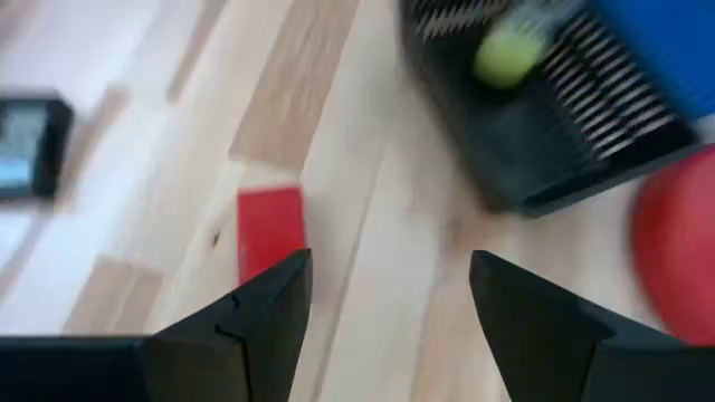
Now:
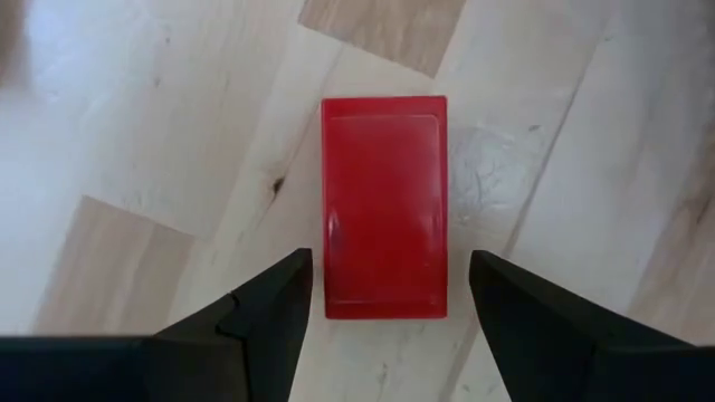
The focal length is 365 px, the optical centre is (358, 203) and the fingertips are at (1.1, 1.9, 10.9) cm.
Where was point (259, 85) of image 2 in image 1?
[206, 187]
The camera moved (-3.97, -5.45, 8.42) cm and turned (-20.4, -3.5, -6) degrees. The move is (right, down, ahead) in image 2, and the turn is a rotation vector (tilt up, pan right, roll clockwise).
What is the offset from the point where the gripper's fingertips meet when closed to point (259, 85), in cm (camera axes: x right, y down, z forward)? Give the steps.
Same point in image 1: (206, 187)
Lens distortion: small
Corrected for the turn = (206, 187) rotated by (20.4, 3.5, 6) degrees = (229, 35)
Shift in y = 35 - 85 = -50 px
Pixels from centre = 35 - 203 = -168 px
Depth = (focal length · move down - pixels from centre · move ahead) / shift = (365 · (-5.45) - (-168) · 8.42) / (-50) = (-1989.25 - (-1414.56)) / (-50) = -574.69 / (-50) = 11.5 cm
Right of the camera = (x - centre x) · depth / focal length = (259 - 358) · 11.5 / 365 = -3.1 cm
Down from the camera = (y - centre y) · depth / focal length = (85 - 203) · 11.5 / 365 = -3.7 cm
From the fingertips = (right, down, depth) - fingertips = (-3.1, -3.7, 11.5) - (1.1, 1.9, 10.9) = (-4.2, -5.6, 0.6) cm
Between the fingers? no
